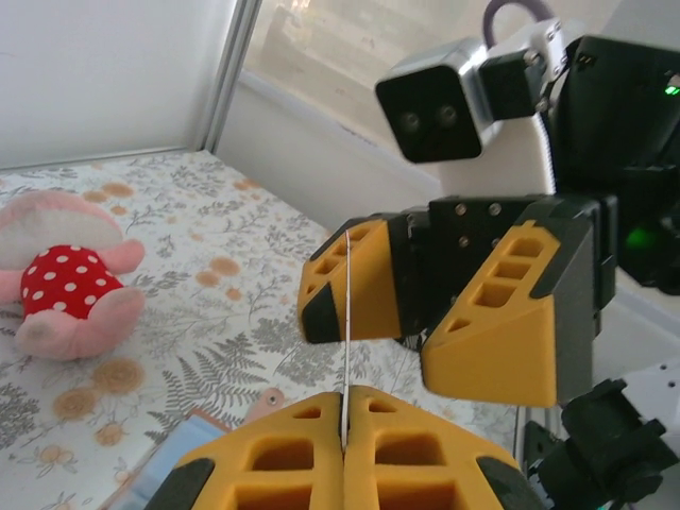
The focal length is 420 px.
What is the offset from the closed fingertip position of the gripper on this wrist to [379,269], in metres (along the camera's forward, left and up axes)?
(0.094, -0.018, 0.029)

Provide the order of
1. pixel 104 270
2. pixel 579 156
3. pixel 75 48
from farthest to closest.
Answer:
pixel 75 48
pixel 104 270
pixel 579 156

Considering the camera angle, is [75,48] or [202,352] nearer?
[202,352]

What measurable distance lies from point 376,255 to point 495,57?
9.0 cm

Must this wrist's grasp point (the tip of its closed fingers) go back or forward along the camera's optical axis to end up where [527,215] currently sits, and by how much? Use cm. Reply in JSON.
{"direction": "forward", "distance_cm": 5.8}

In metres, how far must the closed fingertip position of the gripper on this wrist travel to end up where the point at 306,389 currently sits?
0.37

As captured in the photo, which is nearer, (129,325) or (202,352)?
(129,325)

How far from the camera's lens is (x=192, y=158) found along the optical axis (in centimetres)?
78.4

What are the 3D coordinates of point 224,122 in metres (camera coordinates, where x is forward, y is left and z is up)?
(0.878, 0.233, 0.279)

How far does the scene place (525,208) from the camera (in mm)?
166

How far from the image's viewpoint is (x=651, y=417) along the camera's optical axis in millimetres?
371

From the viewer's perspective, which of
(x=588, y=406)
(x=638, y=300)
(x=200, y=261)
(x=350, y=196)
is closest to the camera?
(x=588, y=406)

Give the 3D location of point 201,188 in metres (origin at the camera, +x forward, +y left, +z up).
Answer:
(0.705, 0.227, 0.113)

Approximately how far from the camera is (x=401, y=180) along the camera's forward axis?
2.611 ft

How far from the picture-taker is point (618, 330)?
2.314 feet

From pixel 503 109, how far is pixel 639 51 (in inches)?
3.31

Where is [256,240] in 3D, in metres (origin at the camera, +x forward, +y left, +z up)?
(0.644, 0.121, 0.022)

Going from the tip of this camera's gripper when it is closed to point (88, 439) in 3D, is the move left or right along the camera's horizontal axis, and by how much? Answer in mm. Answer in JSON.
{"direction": "left", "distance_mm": 190}

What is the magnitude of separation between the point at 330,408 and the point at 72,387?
0.35 meters

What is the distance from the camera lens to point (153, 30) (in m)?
0.67

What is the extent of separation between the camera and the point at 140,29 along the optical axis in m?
0.65

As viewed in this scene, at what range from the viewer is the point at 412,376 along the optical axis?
1.754 ft

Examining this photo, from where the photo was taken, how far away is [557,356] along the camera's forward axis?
0.388ft

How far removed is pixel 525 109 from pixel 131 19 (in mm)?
674

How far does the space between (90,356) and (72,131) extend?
44.4 cm

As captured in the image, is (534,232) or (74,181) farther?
(74,181)

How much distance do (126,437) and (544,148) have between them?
35.1cm
